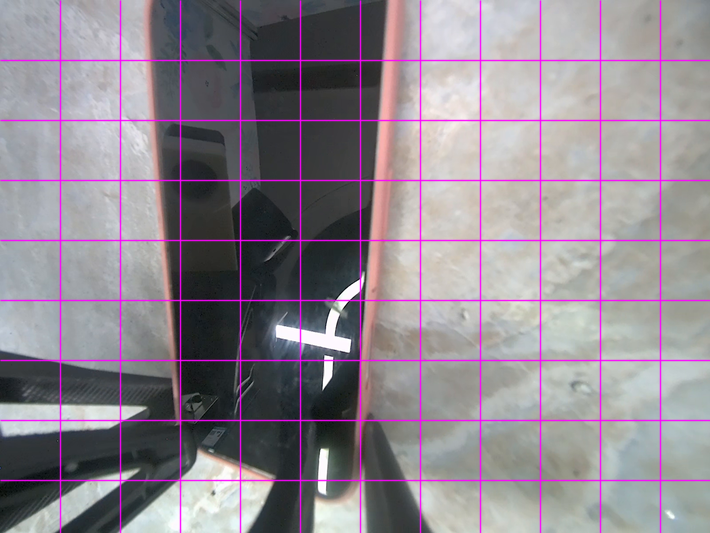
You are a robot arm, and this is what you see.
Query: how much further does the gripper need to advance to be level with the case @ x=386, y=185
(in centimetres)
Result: 2.3 cm.
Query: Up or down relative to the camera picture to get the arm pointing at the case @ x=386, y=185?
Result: Up.
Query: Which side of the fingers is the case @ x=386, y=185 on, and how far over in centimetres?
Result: 1.4 cm right.
